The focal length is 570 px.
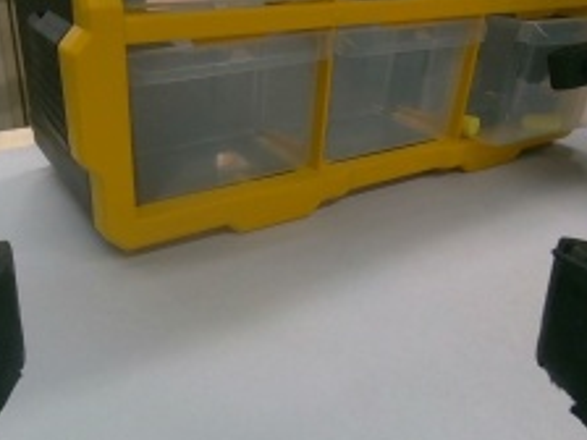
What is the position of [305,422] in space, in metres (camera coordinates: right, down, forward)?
(0.004, 0.073, 0.205)

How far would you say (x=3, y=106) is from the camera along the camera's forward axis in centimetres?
144.2

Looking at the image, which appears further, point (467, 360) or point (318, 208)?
point (318, 208)

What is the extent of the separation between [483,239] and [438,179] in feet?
0.27

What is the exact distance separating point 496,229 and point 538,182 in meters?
0.09

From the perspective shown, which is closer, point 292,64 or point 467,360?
point 467,360

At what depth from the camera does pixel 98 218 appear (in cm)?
26.8

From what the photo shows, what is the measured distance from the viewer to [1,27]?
1.36m

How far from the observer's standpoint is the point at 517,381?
0.778 feet

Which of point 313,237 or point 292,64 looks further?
point 313,237

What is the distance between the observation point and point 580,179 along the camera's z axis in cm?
43.0

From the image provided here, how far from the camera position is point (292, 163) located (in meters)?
0.34

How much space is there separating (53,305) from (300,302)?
0.374 feet

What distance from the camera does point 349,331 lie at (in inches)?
10.02

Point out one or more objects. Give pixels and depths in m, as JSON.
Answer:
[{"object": "cabinet", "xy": [100, 111], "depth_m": 0.240}, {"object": "protruding drawer", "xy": [535, 85], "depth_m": 0.399}]

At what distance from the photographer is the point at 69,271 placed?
0.895ft

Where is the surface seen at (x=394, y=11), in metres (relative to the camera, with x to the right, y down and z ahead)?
(0.054, -0.115, 0.325)

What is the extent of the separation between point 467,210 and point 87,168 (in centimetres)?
23.4
